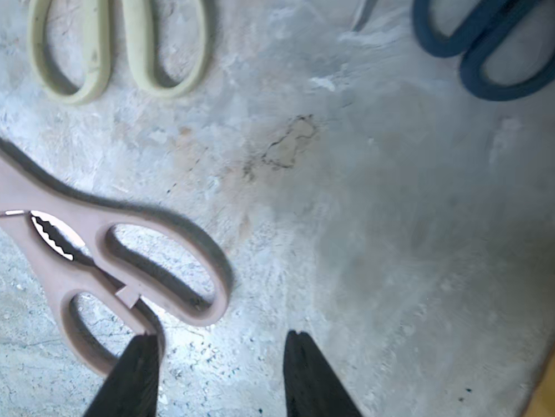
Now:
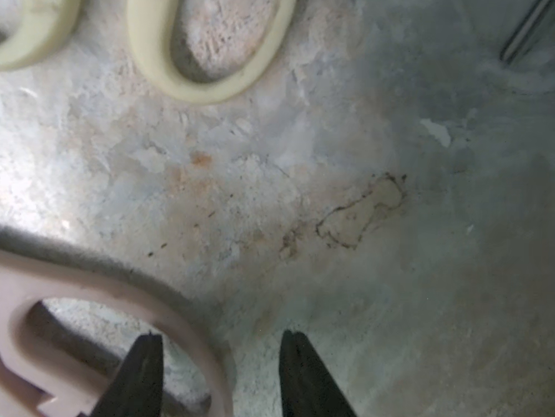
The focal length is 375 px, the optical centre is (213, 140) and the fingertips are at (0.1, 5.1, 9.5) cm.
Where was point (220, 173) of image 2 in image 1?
[197, 136]
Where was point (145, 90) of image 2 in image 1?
[149, 100]
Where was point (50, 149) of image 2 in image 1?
[108, 142]
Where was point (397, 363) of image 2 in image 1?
[349, 246]
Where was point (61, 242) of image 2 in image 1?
[120, 191]
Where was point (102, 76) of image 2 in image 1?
[127, 98]
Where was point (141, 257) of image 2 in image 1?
[163, 193]
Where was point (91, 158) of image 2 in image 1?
[128, 142]
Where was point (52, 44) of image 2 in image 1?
[99, 86]
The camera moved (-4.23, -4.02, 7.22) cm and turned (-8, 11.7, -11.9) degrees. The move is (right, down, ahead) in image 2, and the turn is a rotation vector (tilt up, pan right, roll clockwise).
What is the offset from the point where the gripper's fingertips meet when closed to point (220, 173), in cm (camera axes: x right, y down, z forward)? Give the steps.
Match in image 1: (197, 136)
Lens distortion: small
Corrected for the turn = (197, 136) rotated by (8, -11.7, 11.9) degrees = (125, 71)
Parallax in y = 71 - 173 = -102 px
Pixels from centre = 71 - 140 = -69 px
Depth = (focal length * move down - pixels from centre * move ahead) / parallax = (375 * (-4.02) - (-69) * 7.22) / (-102) = (-1507.5 - (-498.18)) / (-102) = -1009.32 / (-102) = 9.9 cm
Right of the camera = (x - centre x) * depth / focal length = (220 - 213) * 9.9 / 375 = 0.2 cm
Down from the camera = (y - centre y) * depth / focal length = (173 - 140) * 9.9 / 375 = 0.9 cm
Offset = (right, down, depth) - fingertips = (0.2, 0.9, 9.9) - (0.1, 5.1, 9.5) = (0.1, -4.2, 0.4) cm
Between the fingers? no
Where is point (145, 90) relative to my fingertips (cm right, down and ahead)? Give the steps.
Match in image 1: (149, 100)
Lens distortion: small
Corrected for the turn = (149, 100) rotated by (8, -11.7, 11.9) degrees = (80, 20)
Parallax in y = 20 - 90 = -70 px
Pixels from centre = 20 - 140 = -120 px
Depth = (focal length * move down - pixels from centre * move ahead) / parallax = (375 * (-4.02) - (-120) * 7.22) / (-70) = (-1507.5 - (-866.4)) / (-70) = -641.1 / (-70) = 9.2 cm
Right of the camera = (x - centre x) * depth / focal length = (145 - 213) * 9.2 / 375 = -1.7 cm
Down from the camera = (y - centre y) * depth / focal length = (90 - 140) * 9.2 / 375 = -1.2 cm
Offset = (right, down, depth) - fingertips = (-1.7, -1.2, 9.2) - (0.1, 5.1, 9.5) = (-1.8, -6.3, -0.3) cm
Between the fingers? no
